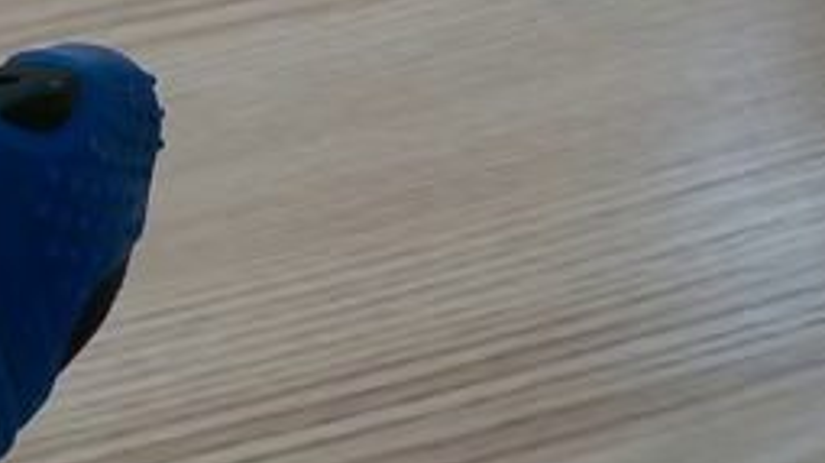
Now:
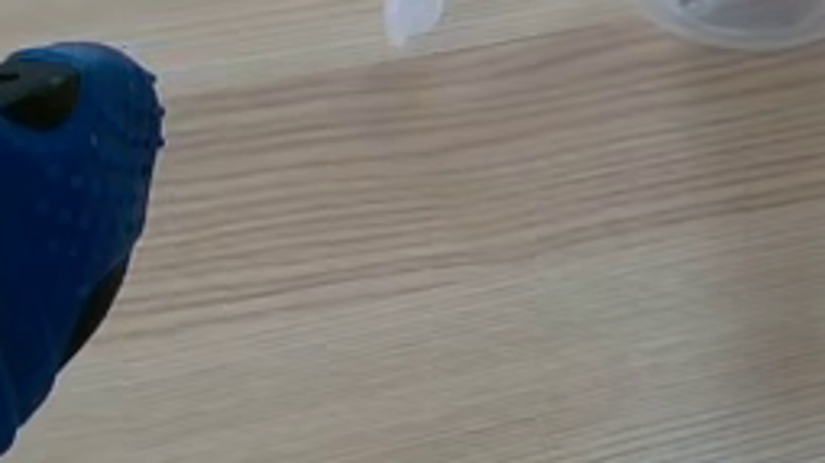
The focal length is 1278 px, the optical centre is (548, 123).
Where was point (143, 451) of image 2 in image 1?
hidden
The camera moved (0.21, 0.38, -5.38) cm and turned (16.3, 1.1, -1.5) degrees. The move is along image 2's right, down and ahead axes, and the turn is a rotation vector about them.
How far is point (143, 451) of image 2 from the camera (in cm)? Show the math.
In image 1: hidden, so can't triangulate
Depth by eye ~ 24.6 cm
